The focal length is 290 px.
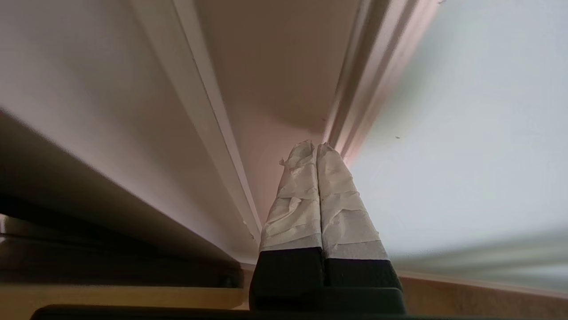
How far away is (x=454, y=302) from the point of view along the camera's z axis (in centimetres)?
87.3
